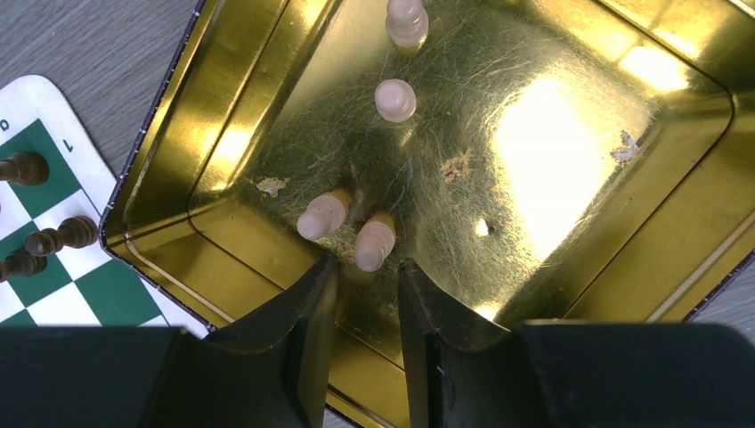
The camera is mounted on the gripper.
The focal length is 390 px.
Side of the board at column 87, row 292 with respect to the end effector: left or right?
left
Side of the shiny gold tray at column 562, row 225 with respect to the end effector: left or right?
right
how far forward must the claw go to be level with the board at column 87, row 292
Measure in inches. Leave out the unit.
0.7
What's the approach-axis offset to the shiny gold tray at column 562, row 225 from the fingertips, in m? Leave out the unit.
0.017
